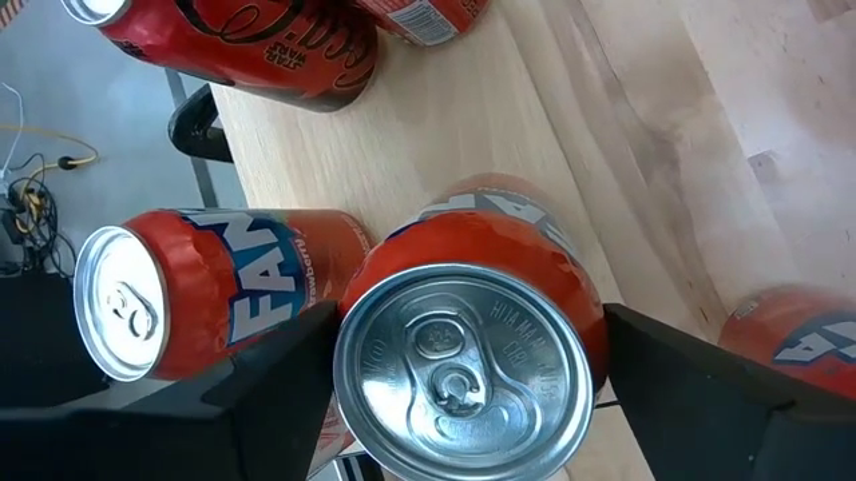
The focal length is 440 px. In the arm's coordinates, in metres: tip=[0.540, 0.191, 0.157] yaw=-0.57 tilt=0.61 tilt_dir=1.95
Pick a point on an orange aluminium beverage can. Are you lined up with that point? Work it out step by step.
Orange aluminium beverage can: pixel (471, 360)
Spot straight below the gripper: (472, 319)
Gap right in the image ~ 0.009 m
Gap up in the image ~ -0.005 m
Image right, in the arm's axes = (cos(yaw), sin(yaw)) = (cos(-0.57), sin(-0.57)) = (0.842, -0.540)
Image up, in the arm's axes = (-sin(yaw), cos(yaw)) = (0.540, 0.842)
Move = gap right * image right + gap up * image up = 0.009 * (0.842, -0.540) + (-0.005) * (0.540, 0.842) = (0.005, -0.009) m
Goal = tip + move = (0.540, 0.191) + (0.005, -0.009) = (0.545, 0.182) m
Length of the move = sqrt(0.005**2 + (-0.009)**2) = 0.010 m
Lined up (within 0.02 m)? 0.010 < 0.02, so yes
